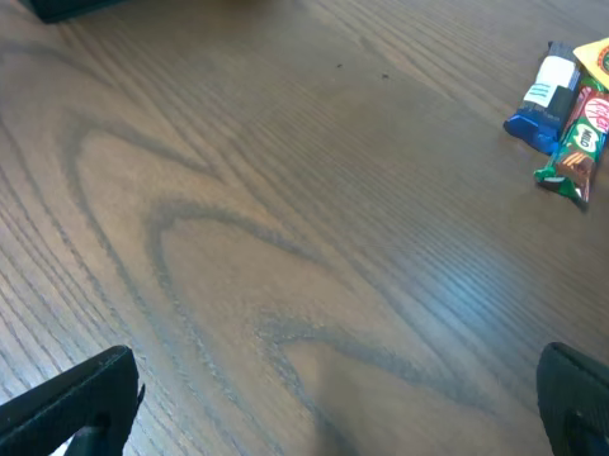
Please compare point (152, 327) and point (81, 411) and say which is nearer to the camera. point (81, 411)
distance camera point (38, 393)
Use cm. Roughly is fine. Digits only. 7
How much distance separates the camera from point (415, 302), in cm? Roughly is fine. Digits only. 22
